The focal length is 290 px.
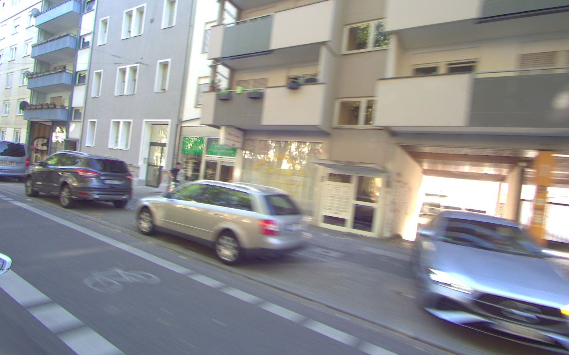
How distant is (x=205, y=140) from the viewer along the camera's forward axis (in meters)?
14.8

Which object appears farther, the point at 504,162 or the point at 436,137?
the point at 504,162

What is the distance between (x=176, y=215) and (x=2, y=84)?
127 ft

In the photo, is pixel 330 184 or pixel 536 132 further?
pixel 330 184

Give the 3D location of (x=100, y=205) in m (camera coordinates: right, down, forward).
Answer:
(-6.60, 0.68, 10.44)

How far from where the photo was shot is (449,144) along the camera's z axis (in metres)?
9.18

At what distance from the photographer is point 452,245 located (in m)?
4.64

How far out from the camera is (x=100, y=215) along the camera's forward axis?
8.54m

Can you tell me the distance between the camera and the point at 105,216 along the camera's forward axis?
8.47m

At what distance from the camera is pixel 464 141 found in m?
8.97

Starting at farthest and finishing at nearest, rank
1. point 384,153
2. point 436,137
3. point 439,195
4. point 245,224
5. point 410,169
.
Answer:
1. point 439,195
2. point 410,169
3. point 384,153
4. point 436,137
5. point 245,224

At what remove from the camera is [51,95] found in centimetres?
2659

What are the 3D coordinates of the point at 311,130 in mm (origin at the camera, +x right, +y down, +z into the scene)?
(1001, -2068, 11341)

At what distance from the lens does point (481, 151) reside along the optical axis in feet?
30.4

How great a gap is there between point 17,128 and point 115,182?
2808cm

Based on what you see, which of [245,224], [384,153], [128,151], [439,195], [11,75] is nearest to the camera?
[245,224]

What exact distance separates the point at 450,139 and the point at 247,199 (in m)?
7.02

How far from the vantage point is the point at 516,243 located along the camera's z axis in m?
5.35

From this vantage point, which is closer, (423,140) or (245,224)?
(245,224)

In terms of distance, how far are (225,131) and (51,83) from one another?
20.2 m

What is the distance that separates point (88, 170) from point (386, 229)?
965cm

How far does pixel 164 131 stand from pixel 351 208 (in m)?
13.3

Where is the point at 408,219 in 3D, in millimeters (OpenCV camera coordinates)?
(5734, 1513, 13707)
